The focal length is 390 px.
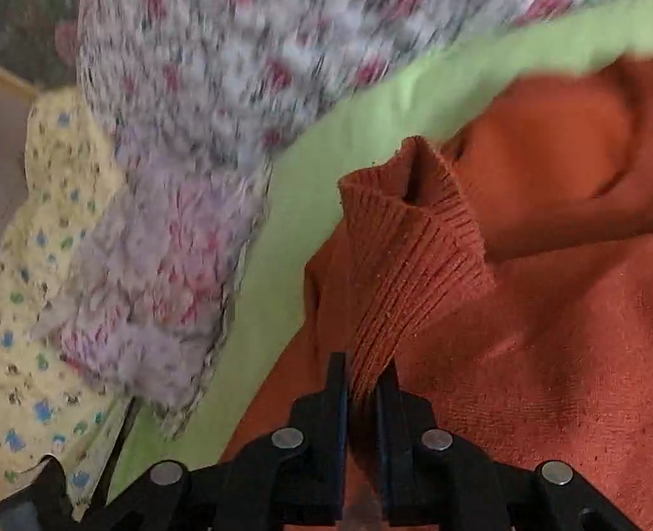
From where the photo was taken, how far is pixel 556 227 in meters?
0.178

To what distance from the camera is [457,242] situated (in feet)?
0.364

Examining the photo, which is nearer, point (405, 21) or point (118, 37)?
point (405, 21)

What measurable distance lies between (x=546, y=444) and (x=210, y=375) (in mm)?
435

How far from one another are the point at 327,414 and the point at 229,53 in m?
0.329

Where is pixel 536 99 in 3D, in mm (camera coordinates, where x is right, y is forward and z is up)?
(123, 194, 100)

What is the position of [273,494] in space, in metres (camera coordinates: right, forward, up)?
(-0.011, 0.065, -0.043)

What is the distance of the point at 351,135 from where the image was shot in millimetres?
342

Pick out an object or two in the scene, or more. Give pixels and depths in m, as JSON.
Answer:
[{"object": "ribbed cuff", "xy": [412, 237], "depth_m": 0.109}]

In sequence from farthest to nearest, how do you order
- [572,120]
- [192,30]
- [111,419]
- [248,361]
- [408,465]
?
1. [111,419]
2. [248,361]
3. [192,30]
4. [572,120]
5. [408,465]

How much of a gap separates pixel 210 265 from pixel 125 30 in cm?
29.2

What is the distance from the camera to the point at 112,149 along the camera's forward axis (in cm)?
51.1

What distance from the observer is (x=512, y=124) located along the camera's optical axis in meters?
0.199

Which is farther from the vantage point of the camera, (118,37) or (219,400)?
(219,400)

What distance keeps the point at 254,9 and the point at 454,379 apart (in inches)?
11.51

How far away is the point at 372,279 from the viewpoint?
0.112 m

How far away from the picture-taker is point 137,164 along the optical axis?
20.13 inches

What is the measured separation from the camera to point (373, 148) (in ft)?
1.049
